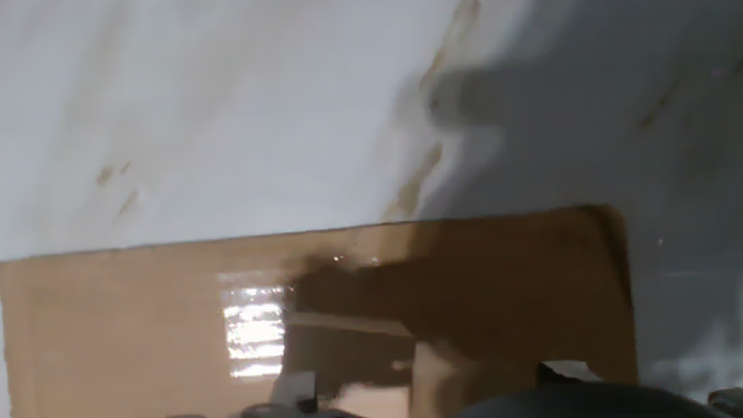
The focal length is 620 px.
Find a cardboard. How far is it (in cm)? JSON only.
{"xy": [147, 338], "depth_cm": 27.8}
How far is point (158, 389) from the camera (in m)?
0.278
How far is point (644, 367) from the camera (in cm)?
27.1
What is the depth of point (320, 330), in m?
0.275
